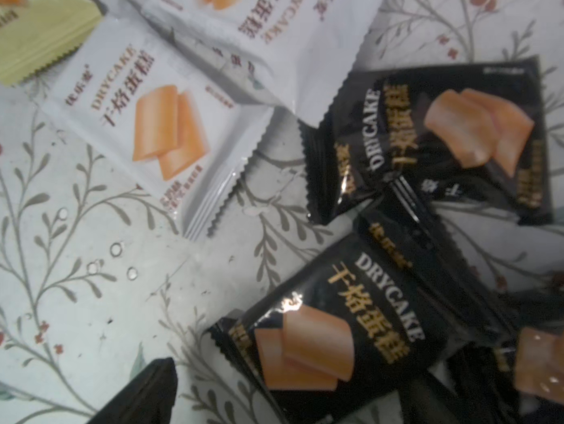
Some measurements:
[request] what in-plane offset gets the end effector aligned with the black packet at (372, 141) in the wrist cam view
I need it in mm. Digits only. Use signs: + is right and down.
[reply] [29, -69]
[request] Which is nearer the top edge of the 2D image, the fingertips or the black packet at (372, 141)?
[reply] the black packet at (372, 141)
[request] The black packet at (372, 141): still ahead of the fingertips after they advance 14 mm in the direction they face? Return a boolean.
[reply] true
